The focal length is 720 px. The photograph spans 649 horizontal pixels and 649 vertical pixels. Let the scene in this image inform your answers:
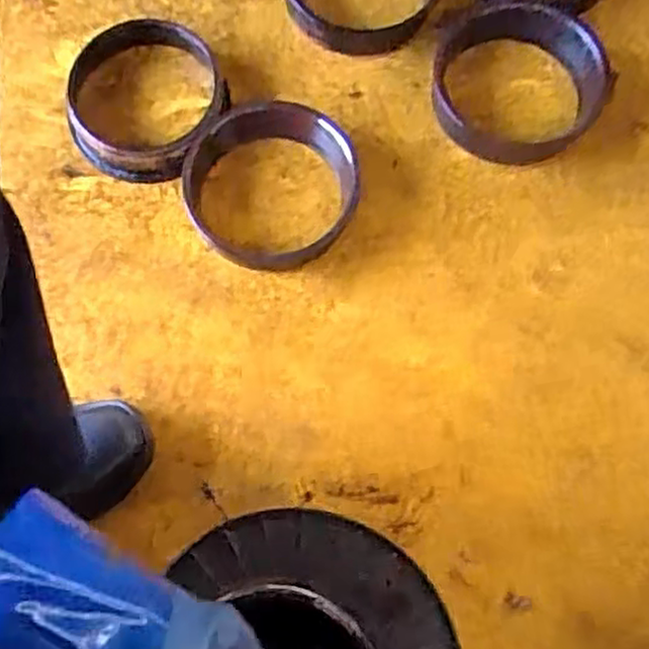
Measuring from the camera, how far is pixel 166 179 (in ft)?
2.39

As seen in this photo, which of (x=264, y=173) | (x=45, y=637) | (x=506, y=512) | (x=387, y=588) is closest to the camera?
(x=45, y=637)

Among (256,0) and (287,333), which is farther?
(256,0)

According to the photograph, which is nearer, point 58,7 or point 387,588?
point 387,588

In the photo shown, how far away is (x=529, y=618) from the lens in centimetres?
64.9

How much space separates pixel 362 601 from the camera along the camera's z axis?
544mm

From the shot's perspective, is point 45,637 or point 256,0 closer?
point 45,637

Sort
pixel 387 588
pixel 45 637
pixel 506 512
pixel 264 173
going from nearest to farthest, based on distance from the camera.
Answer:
pixel 45 637, pixel 387 588, pixel 506 512, pixel 264 173

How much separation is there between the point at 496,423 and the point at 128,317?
0.37m

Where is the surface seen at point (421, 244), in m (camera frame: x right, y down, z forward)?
(0.091, -0.075, 0.749)

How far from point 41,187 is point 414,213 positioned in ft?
1.24

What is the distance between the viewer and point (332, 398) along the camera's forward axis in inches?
27.18

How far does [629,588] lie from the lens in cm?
67.0

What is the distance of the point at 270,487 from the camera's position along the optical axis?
66.7 centimetres

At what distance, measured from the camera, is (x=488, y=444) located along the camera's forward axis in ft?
2.28

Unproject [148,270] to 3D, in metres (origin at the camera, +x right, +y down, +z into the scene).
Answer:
(-0.177, -0.052, 0.707)

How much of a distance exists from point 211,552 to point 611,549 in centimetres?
37.7

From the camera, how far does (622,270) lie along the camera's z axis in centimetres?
76.7

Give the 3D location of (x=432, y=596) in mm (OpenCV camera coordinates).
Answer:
(82, 212, 547)

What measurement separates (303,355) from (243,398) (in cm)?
7.2

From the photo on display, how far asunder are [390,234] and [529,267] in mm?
139

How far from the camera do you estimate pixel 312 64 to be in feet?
2.64

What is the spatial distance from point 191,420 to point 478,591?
1.015 ft
